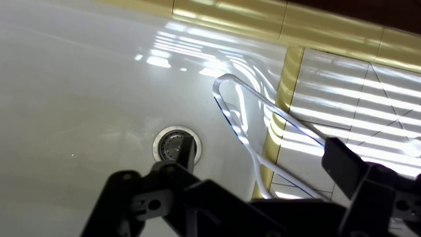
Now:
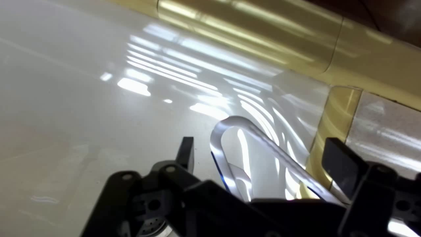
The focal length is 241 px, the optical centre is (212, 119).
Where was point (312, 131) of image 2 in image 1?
[277, 77]
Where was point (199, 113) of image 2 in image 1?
[205, 75]
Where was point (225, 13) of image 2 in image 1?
[212, 11]
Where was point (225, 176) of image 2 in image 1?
[223, 110]
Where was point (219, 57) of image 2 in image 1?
[212, 37]
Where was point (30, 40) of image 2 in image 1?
[83, 38]
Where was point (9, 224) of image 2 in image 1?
[92, 163]
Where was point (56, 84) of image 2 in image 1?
[105, 66]
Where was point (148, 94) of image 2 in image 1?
[169, 66]
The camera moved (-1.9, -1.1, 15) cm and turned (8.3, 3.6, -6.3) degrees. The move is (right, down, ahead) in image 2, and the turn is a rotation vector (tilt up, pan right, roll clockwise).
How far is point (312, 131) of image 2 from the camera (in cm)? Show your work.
Same point in image 1: (277, 77)
Lens distortion: small
With the camera's turn undone = (277, 77) rotated by (-8.3, -3.6, 6.3) degrees = (263, 119)
Disparity in x = 263 - 312 = -49 px
Pixels from centre = 263 - 212 = 51 px
Depth = (focal length * move right - pixels from centre * move ahead) / disparity = (241 * (-1.9) - 51 * 15) / (-49) = (-457.9 - 765) / (-49) = -1222.9 / (-49) = 25.0 cm
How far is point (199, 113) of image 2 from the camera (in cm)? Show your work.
Same point in image 1: (205, 75)
Lens distortion: small
With the camera's turn undone = (205, 75) rotated by (-8.3, -3.6, 6.3) degrees = (193, 109)
Disparity in x = 193 - 199 = -6 px, too small to triangulate
Depth by eye ~ 37.6 cm
